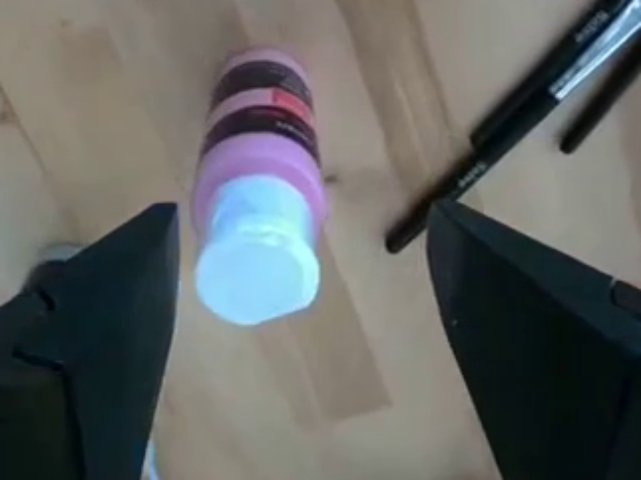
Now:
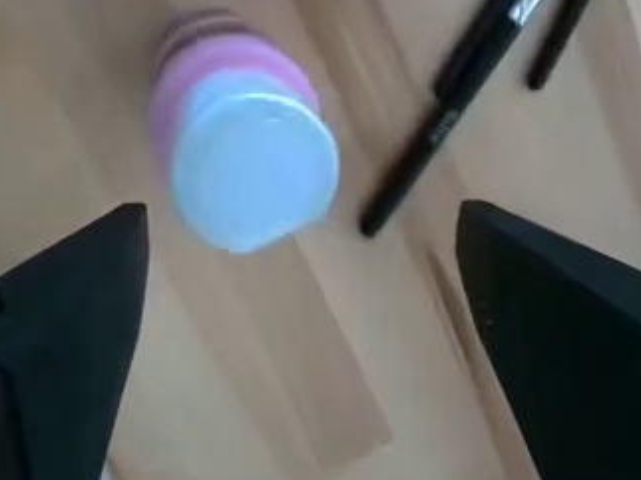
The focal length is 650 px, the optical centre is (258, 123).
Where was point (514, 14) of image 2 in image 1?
[553, 90]
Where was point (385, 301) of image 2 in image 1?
[398, 302]
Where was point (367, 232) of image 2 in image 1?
[391, 248]
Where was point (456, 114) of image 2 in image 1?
[486, 166]
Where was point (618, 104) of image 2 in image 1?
out of view
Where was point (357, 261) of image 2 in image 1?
[380, 267]
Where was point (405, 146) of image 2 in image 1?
[435, 183]
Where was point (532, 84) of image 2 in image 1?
[564, 148]
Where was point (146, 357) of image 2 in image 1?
[192, 311]
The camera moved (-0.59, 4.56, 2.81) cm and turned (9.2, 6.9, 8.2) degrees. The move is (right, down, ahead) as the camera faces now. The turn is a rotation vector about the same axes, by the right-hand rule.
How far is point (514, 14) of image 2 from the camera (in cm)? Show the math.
Same point in image 1: (553, 90)
Lens distortion: small
Without the rotation = (553, 90) rotated by (-9.2, -6.9, -8.2) degrees = (463, 159)
Disparity in y = 159 - 14 = 145 px
Pixels from centre = 159 - 123 = 36 px
Depth = (focal length × move down - pixels from centre × move ahead) / disparity = (650 × 4.56 - 36 × 2.81) / 145 = (2964 - 101.16) / 145 = 2862.84 / 145 = 19.7 cm
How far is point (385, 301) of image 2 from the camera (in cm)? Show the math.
Same point in image 1: (398, 302)
Lens distortion: small
Without the rotation = (398, 302) rotated by (-9.2, -6.9, -8.2) degrees = (356, 397)
Disparity in y = 397 - 301 = 96 px
Pixels from centre = 397 - 123 = 274 px
Depth = (focal length × move down - pixels from centre × move ahead) / disparity = (650 × 4.56 - 274 × 2.81) / 96 = (2964 - 769.94) / 96 = 2194.06 / 96 = 22.9 cm
